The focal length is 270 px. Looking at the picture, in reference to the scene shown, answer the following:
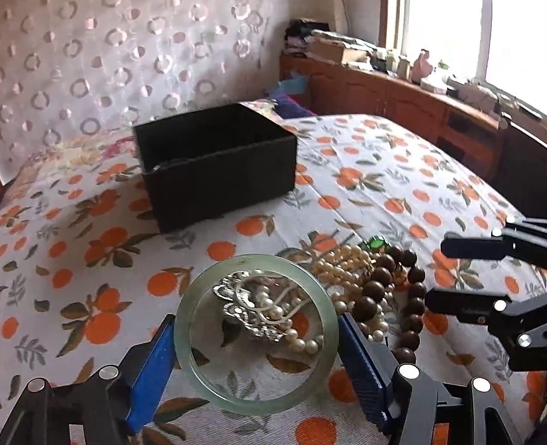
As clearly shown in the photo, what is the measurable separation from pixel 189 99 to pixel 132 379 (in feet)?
7.280

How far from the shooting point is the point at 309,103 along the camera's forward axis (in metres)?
1.902

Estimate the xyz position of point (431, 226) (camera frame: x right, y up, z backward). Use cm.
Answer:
(15.1, -0.1, -22.8)

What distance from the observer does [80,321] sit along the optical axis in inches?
5.55

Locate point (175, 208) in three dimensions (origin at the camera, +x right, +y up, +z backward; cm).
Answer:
(-7.5, 1.2, -19.9)

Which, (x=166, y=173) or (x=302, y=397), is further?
(x=166, y=173)

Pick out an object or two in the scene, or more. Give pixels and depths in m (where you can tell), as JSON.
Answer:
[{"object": "bed", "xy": [303, 442], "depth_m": 0.099}, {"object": "pale green bangle", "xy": [255, 407]}]

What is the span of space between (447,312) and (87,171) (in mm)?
411

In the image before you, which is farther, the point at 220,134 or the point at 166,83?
the point at 166,83

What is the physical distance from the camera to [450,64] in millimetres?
1262

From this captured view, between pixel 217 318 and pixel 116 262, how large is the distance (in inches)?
3.85

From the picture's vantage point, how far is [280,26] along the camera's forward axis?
73.17 inches

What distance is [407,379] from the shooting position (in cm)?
6.4

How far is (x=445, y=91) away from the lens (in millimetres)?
1171

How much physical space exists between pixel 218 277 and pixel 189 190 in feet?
0.337

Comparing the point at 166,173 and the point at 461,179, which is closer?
the point at 166,173

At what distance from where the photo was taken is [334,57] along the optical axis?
1.573 metres

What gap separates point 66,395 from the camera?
1.95 inches
